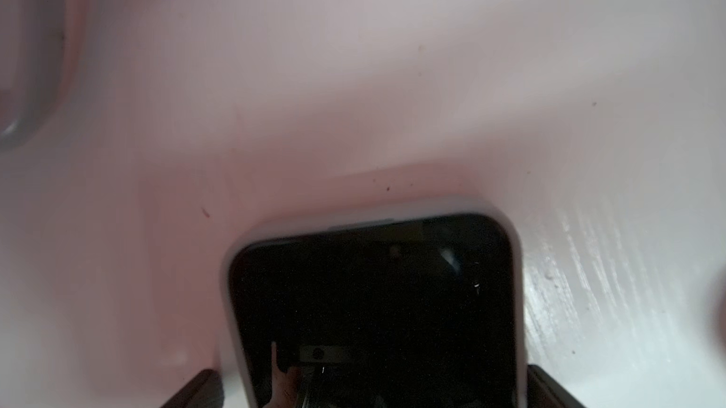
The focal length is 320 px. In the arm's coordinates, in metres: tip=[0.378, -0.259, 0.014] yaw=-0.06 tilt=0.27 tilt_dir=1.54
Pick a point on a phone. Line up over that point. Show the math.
Phone: at (374, 301)
Spot straight below the gripper: (369, 381)
Offset right in the image ≈ 0.001 m
Offset up in the image ≈ 0.029 m
Image right, in the arm's axes = (cos(yaw), sin(yaw)) = (cos(-0.06), sin(-0.06)) = (0.998, -0.060)
Image up, in the arm's axes = (-sin(yaw), cos(yaw)) = (0.060, 0.998)
Move = offset right × image right + offset up × image up = 0.001 × (0.998, -0.060) + 0.029 × (0.060, 0.998) = (0.003, 0.029) m
New position = tip + move = (0.378, -0.259) + (0.003, 0.029) = (0.381, -0.230) m
Length of the move = √(0.003² + 0.029²) = 0.029 m
Lined up before moving (within 0.02 m)? 0.029 ≥ 0.02, so no
